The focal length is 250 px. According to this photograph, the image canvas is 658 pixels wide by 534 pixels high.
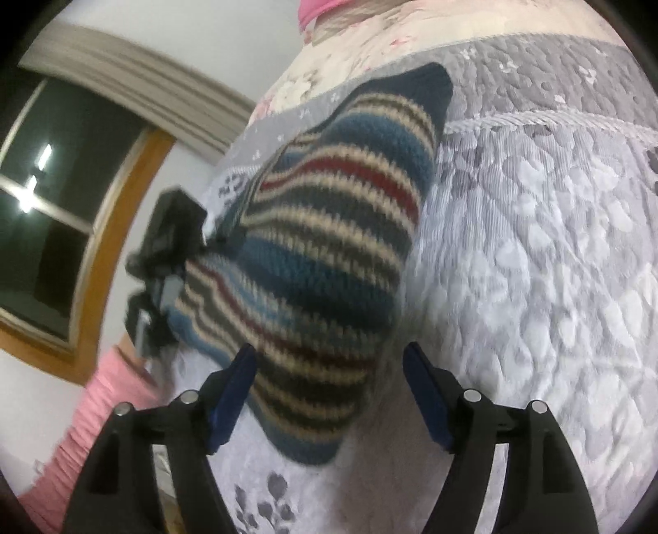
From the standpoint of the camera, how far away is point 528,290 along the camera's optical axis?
0.10 meters

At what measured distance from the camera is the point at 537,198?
10.5 centimetres

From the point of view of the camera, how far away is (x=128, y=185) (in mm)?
826

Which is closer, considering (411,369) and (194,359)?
(411,369)

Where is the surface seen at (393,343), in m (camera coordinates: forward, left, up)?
(0.154, -0.041, -0.042)

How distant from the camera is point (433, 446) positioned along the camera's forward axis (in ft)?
0.36

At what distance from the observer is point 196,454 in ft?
0.15

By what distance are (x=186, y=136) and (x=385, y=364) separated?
1248mm

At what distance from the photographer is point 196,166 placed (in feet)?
3.40

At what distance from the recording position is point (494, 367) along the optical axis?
0.347 feet

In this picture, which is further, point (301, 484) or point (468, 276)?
point (301, 484)

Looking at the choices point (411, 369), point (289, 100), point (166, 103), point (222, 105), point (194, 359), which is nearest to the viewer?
point (411, 369)

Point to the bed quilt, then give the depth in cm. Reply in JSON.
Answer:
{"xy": [534, 267], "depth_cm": 10.2}

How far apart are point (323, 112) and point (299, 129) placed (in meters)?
0.06

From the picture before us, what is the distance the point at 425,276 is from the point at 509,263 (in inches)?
2.20

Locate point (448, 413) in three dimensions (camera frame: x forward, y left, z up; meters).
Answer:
(0.067, -0.039, -0.044)

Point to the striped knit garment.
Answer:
(330,229)

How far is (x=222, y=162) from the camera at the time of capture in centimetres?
56.2

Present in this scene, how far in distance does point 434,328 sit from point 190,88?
136.8 centimetres
